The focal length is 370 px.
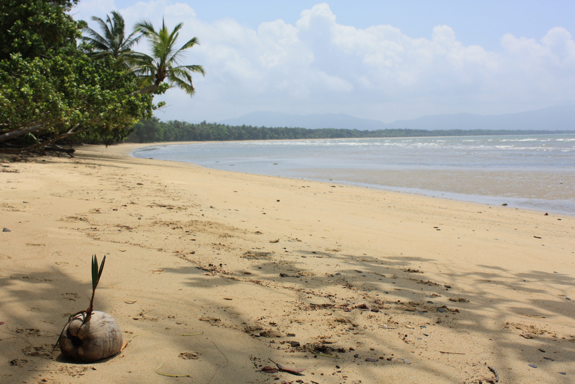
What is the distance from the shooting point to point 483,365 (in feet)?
7.95

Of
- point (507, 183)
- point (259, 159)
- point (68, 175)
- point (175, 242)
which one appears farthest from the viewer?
point (259, 159)

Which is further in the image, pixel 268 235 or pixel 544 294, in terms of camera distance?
pixel 268 235

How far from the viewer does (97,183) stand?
9.04m

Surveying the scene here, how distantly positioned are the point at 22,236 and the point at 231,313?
2904mm

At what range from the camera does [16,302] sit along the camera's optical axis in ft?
8.81

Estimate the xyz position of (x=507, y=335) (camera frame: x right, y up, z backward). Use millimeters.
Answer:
(1686, -1103, -2869)

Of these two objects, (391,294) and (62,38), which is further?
(62,38)

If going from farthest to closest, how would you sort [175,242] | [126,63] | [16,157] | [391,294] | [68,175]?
1. [126,63]
2. [16,157]
3. [68,175]
4. [175,242]
5. [391,294]

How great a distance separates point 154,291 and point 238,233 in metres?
2.30

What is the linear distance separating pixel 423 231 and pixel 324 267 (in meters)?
3.55

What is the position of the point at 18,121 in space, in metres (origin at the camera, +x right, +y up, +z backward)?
(-7.15, 1.88, -9.94)

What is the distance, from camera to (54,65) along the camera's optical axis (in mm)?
13320

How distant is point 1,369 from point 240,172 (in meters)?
16.9

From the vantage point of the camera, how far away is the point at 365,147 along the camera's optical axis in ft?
185

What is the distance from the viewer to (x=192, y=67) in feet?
70.5

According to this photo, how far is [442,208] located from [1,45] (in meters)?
15.1

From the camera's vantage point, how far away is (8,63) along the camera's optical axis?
11945 mm

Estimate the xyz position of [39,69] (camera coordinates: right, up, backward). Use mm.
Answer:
(-8207, 4053, -12383)

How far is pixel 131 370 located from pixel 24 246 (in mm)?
2640

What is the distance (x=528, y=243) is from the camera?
6.57 meters

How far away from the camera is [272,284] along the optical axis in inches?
139

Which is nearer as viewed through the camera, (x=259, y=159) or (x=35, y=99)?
(x=35, y=99)
